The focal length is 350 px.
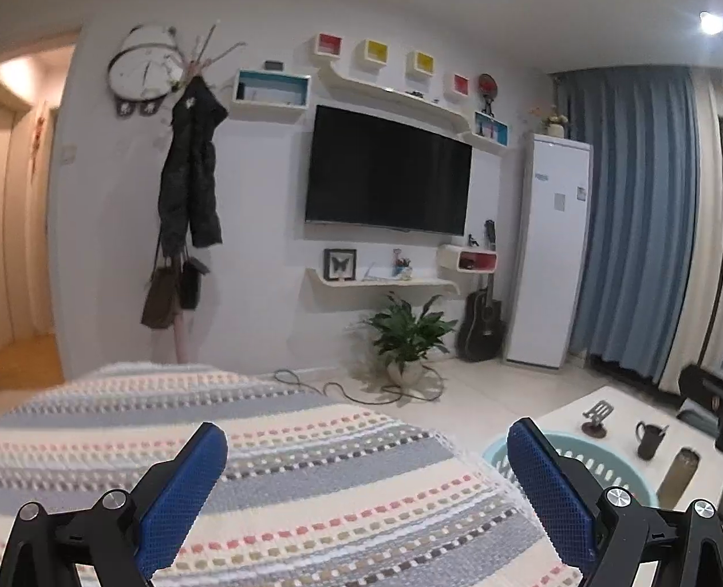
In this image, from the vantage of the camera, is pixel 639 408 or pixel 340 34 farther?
pixel 340 34

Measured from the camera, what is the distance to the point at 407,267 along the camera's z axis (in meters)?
2.150

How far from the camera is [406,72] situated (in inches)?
74.51

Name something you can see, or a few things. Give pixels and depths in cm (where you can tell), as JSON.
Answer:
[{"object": "tan tumbler", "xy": [680, 471]}, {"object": "white coffee table", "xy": [712, 458]}, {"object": "small phone stand", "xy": [596, 418], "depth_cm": 87.1}, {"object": "light-blue basket", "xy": [606, 472], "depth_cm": 39.7}, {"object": "dark mug", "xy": [650, 438], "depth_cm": 70.0}, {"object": "striped woven cover", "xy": [254, 498], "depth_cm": 23.0}]

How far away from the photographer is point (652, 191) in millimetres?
1825

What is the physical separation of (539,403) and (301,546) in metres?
2.081

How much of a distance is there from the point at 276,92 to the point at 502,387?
7.153ft

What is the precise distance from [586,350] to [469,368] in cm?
106.7

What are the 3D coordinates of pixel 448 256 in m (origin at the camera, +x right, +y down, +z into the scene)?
(0.562, -0.249, 2.236)

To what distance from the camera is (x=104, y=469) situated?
0.215 metres

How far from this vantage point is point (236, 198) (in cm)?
162.9

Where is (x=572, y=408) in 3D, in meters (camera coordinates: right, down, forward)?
(0.753, 0.393, 1.044)

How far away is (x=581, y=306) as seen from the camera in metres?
2.371

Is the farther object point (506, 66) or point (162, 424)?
point (506, 66)

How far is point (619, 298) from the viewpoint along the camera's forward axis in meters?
2.116

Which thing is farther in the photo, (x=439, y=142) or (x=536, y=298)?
(x=536, y=298)

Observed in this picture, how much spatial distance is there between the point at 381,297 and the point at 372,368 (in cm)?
44.9

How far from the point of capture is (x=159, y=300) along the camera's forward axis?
4.127 ft
